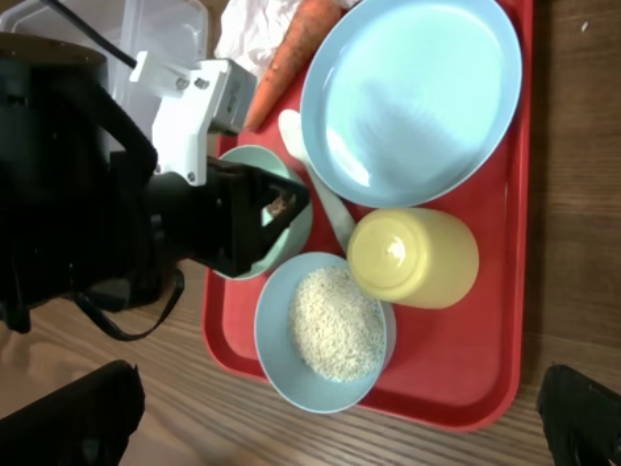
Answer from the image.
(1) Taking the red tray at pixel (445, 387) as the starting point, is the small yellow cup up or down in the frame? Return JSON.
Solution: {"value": "up"}
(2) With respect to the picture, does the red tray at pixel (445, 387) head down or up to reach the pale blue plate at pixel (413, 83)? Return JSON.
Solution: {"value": "up"}
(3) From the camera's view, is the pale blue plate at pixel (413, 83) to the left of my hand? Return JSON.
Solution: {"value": false}
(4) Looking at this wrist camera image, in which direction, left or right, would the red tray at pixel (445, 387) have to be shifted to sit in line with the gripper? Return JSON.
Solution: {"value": "left"}
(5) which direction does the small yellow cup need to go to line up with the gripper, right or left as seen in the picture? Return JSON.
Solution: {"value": "left"}
